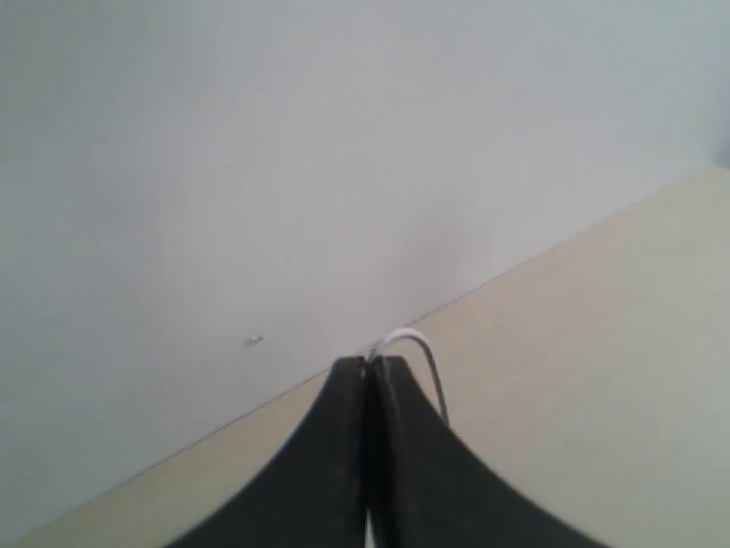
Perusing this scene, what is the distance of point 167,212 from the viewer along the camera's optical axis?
0.563m

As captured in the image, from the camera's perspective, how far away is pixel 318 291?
2.385ft

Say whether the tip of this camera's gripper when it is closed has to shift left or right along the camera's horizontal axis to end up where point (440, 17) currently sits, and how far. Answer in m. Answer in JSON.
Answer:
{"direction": "right", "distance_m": 0.081}

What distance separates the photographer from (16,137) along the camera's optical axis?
1.516 feet

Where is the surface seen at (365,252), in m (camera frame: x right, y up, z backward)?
(0.004, -0.006, -0.732)

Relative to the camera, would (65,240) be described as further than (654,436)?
No

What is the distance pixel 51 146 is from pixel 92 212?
7.2 cm

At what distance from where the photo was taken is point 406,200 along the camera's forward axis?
0.716 metres

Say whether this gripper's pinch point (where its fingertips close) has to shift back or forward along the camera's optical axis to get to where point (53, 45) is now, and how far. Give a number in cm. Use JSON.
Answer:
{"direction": "forward", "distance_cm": 32.1}

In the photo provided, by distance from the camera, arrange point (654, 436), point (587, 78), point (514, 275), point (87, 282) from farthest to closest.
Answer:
point (514, 275) → point (587, 78) → point (654, 436) → point (87, 282)

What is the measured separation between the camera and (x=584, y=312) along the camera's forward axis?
2.727ft

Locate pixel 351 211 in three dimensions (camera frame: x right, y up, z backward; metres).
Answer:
(-0.013, 0.045, -0.682)

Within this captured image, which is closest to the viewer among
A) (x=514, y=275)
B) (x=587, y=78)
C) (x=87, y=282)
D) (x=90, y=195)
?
(x=90, y=195)

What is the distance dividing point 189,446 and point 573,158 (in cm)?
68.2

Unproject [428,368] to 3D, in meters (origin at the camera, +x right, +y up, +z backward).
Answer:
(0.092, -0.168, -0.790)

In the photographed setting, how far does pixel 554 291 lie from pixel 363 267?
0.324m

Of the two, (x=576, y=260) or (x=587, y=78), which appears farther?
(x=576, y=260)

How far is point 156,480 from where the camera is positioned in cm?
73.4

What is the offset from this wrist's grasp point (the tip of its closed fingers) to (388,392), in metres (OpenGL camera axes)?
(0.003, 0.007, 0.021)

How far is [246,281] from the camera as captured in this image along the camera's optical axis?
0.660 metres

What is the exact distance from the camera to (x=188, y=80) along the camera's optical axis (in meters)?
0.505

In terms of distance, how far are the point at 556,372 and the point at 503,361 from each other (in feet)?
0.228

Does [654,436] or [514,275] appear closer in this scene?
[654,436]

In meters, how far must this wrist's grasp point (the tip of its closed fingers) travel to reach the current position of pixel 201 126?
0.464

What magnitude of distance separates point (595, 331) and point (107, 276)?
0.638 meters

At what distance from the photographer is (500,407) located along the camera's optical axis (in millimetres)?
734

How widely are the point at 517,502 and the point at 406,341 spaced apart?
783 millimetres
